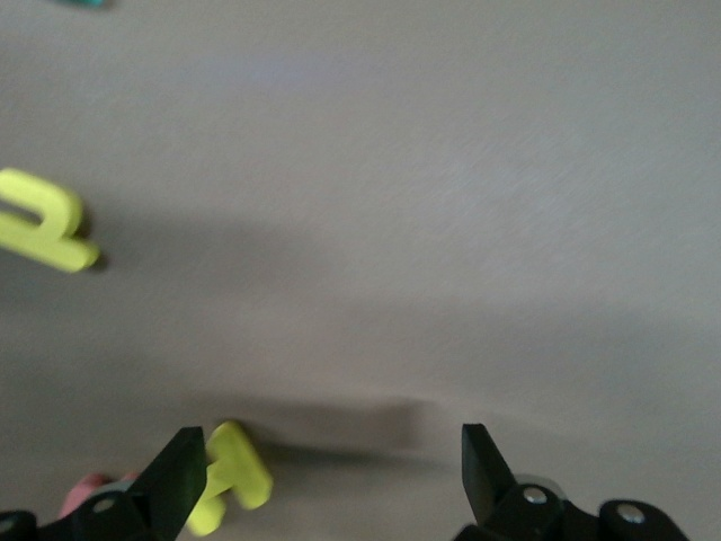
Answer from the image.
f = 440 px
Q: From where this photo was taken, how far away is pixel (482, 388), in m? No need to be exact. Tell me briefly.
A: Pixel (482, 388) is at a depth of 0.17 meters.
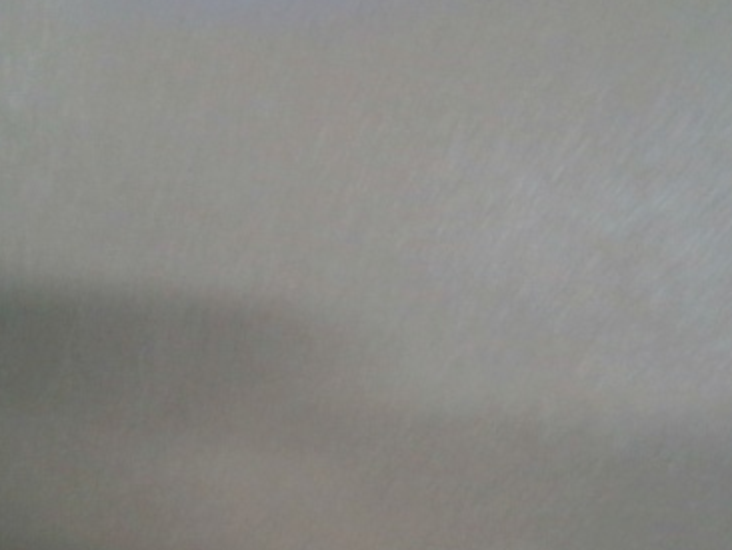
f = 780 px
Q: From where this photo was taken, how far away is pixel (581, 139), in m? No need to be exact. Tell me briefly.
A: Pixel (581, 139) is at a depth of 0.16 meters.
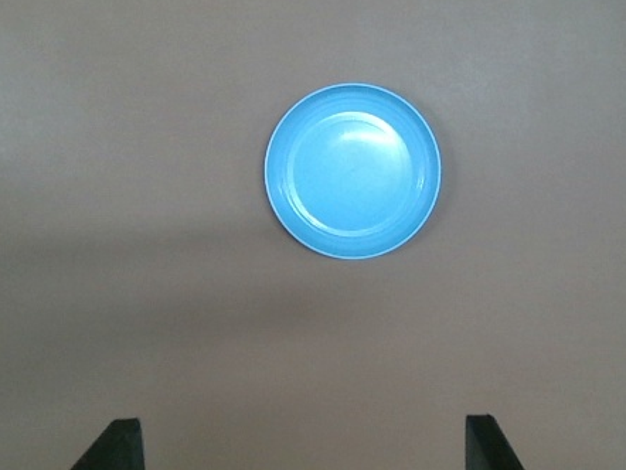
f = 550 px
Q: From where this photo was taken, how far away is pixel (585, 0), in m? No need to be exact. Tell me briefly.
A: Pixel (585, 0) is at a depth of 0.58 meters.
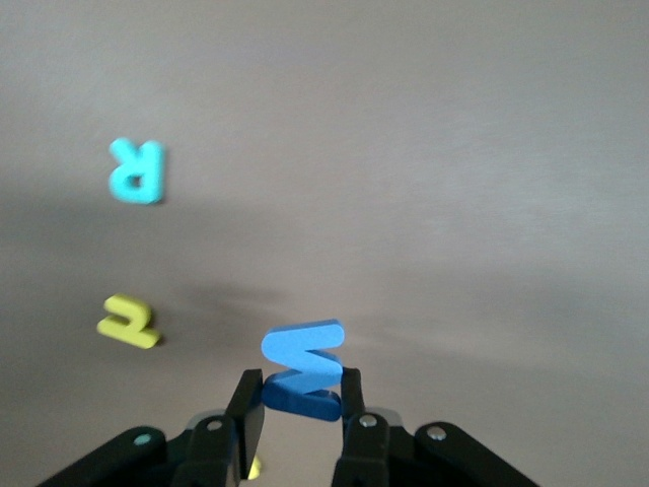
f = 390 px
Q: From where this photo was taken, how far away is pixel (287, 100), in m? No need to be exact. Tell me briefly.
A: Pixel (287, 100) is at a depth of 0.23 meters.
